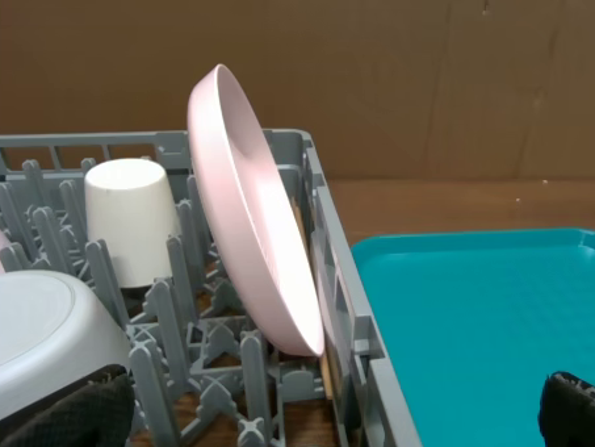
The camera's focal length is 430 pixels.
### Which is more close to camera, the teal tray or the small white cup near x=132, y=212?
the small white cup

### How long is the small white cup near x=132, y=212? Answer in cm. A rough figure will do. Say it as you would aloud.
ten centimetres

